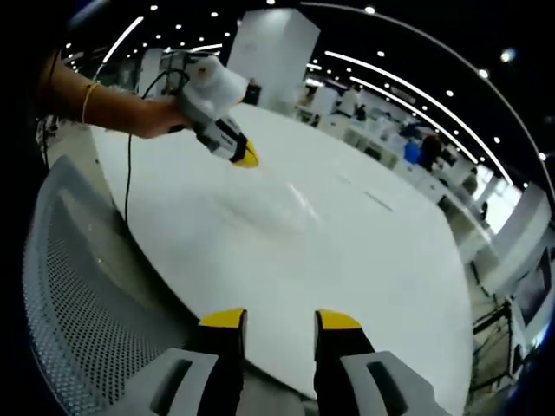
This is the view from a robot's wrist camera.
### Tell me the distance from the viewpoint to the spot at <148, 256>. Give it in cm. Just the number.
21.0

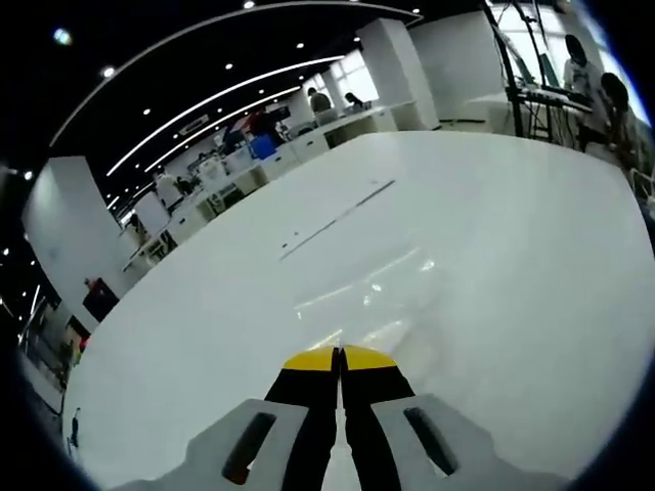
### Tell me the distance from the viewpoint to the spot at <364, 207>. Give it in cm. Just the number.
37.8

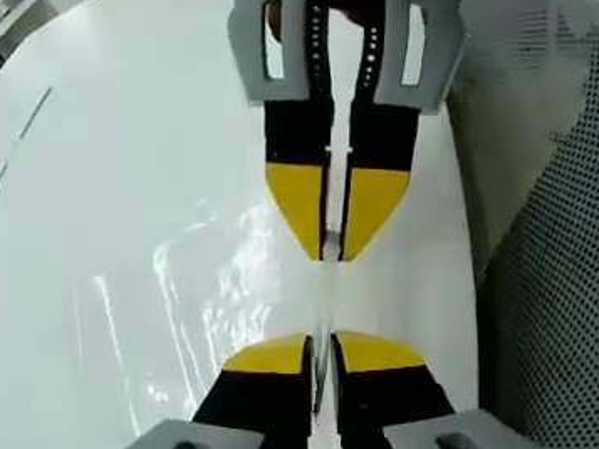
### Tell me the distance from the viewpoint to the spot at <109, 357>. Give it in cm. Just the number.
21.3

